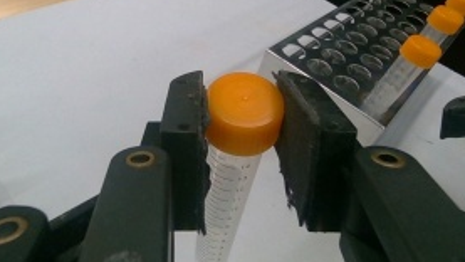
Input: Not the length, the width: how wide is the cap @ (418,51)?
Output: 2.0 cm.
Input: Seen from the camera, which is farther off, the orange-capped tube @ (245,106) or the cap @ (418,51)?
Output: The cap.
